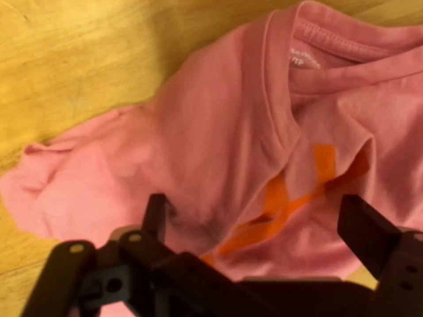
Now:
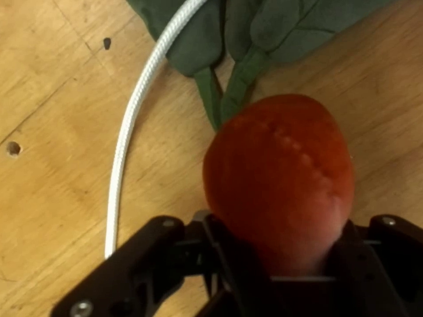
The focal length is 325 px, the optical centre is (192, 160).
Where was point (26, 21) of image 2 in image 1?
out of view
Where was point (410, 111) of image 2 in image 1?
out of view
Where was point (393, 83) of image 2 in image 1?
out of view
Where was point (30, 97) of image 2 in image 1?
out of view
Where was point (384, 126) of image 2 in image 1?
out of view
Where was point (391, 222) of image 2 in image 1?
on the gripper
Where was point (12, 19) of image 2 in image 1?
out of view
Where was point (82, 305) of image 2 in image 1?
on the gripper
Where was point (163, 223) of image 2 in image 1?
on the gripper
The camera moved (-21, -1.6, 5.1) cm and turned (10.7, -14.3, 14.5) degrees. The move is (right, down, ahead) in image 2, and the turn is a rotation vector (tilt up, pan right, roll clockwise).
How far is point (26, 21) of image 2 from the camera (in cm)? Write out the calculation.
In image 1: out of view, so can't triangulate
Estimated depth ≈ 19.1 cm
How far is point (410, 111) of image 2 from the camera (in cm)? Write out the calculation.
In image 1: out of view, so can't triangulate
Estimated depth ≈ 15.5 cm
